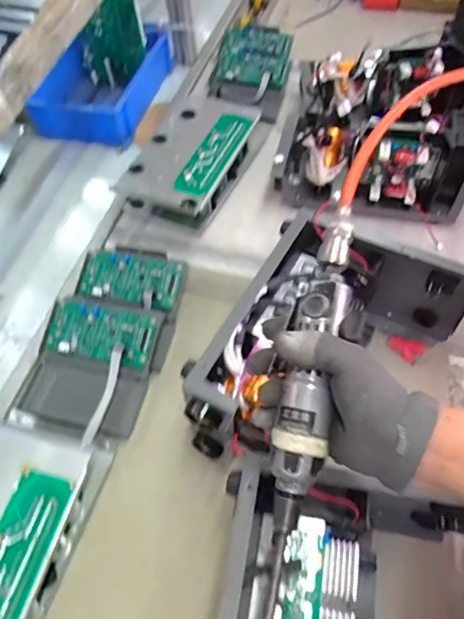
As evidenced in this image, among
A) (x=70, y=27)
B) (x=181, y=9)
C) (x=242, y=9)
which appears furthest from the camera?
(x=242, y=9)

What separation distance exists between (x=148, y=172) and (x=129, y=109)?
0.671 ft

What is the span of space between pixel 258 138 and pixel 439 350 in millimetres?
529

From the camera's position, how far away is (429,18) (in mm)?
1232

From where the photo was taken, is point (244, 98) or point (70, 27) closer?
point (70, 27)

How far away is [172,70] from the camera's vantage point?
3.421ft

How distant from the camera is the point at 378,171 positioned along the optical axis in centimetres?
72.0

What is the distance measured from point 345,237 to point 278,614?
11.74 inches

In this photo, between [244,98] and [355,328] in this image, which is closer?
[355,328]

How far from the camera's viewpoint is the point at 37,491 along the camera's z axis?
1.621 feet

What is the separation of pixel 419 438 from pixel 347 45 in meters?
1.293

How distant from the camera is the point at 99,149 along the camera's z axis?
873 millimetres

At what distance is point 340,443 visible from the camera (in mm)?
336

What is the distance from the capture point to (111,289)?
0.667 m

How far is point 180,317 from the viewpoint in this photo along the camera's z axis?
2.206ft

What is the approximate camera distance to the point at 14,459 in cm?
51.8

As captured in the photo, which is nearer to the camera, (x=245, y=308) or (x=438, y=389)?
(x=245, y=308)

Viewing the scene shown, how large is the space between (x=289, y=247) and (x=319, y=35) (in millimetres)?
1054

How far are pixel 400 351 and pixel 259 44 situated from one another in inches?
28.71

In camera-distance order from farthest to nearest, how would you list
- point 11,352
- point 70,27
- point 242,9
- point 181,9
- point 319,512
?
point 242,9 → point 181,9 → point 11,352 → point 70,27 → point 319,512

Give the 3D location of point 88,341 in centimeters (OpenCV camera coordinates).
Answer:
(-18.7, 4.1, 61.9)

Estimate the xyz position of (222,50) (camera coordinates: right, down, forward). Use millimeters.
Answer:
(-20, -544, 1002)

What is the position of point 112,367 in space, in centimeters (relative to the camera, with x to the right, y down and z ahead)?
(-14.9, 7.2, 59.2)
